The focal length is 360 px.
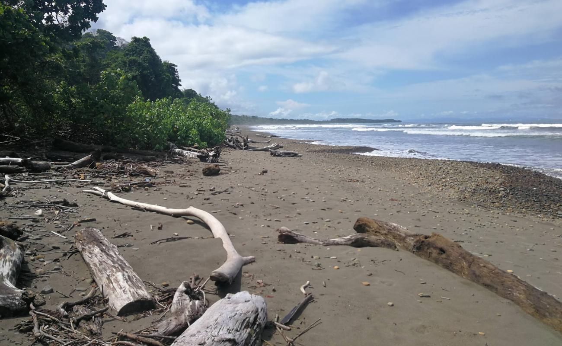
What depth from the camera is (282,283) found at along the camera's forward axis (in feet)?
13.4

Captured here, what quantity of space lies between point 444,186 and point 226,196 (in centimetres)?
713

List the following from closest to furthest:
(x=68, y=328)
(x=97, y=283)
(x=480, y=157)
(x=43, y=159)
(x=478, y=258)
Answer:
(x=68, y=328)
(x=97, y=283)
(x=478, y=258)
(x=43, y=159)
(x=480, y=157)

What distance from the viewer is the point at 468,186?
11297 millimetres

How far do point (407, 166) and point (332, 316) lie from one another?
13558 millimetres

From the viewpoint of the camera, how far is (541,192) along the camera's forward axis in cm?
1071

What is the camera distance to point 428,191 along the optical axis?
10.4m

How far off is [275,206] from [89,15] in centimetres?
2075

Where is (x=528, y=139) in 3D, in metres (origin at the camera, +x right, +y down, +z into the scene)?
(21.75, -2.94, 31.95)

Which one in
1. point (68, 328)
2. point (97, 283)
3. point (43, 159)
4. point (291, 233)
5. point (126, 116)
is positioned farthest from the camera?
point (126, 116)

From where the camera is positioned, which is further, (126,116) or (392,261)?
(126,116)

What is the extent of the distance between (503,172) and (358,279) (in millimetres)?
12537

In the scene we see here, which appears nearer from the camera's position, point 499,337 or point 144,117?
point 499,337

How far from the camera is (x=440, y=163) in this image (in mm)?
16656

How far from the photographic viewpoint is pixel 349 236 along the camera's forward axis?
5.47 m

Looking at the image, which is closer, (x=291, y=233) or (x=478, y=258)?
(x=478, y=258)

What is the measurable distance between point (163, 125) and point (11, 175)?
605 cm

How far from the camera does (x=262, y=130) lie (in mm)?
60906

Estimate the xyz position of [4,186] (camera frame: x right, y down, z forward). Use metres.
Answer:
(-4.37, 0.22, 5.74)

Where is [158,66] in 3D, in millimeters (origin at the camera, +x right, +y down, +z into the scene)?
(-12324, -10710, 36688)

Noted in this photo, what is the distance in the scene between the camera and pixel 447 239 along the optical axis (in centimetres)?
486

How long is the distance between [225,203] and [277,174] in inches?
170

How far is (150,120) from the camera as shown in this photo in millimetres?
11953
